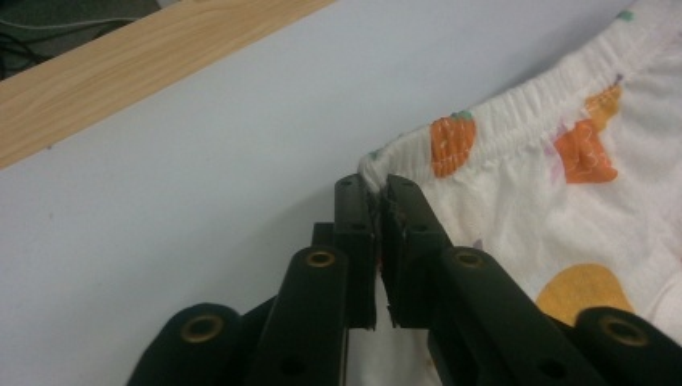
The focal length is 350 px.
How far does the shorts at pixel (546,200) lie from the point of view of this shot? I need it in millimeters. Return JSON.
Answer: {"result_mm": 149}
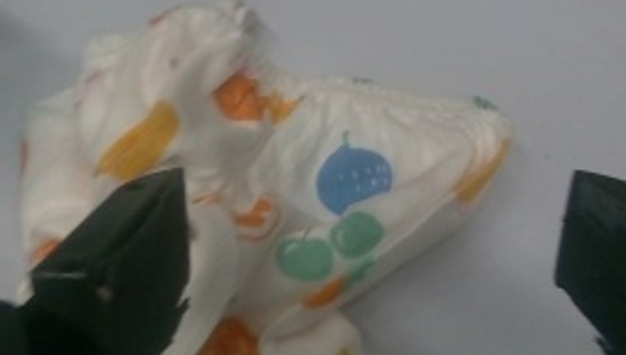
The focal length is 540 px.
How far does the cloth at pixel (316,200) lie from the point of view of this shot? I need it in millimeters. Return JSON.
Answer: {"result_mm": 190}
